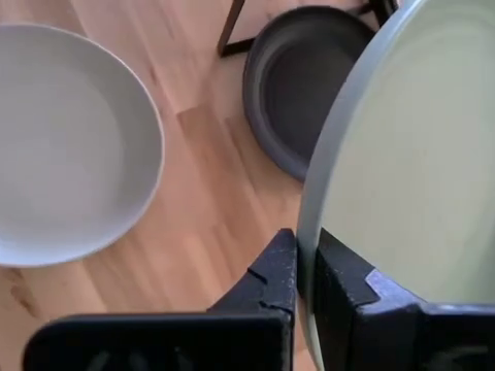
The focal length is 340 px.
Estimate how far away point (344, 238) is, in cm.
13.2
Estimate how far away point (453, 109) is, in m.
0.151
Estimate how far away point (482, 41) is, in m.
0.144
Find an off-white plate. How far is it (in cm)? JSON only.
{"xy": [50, 135], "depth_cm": 29.3}
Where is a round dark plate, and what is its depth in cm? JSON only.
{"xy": [308, 46], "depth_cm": 37.2}
